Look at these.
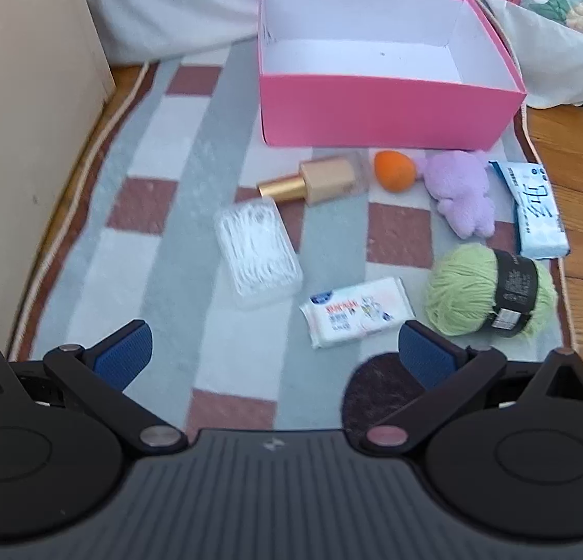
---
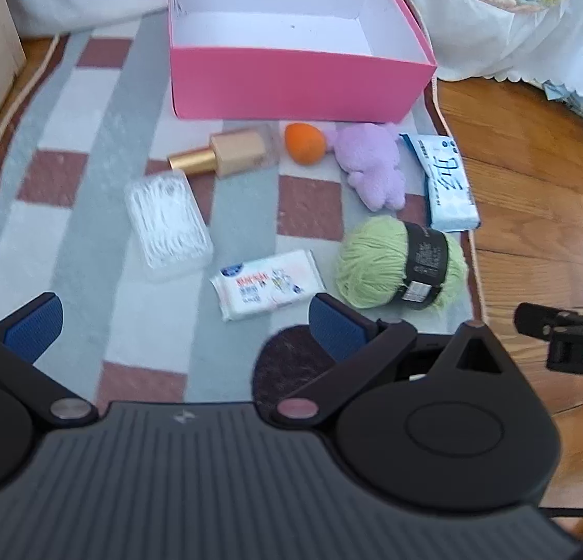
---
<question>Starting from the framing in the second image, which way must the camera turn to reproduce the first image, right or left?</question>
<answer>left</answer>
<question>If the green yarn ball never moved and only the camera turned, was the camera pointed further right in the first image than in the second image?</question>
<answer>no</answer>
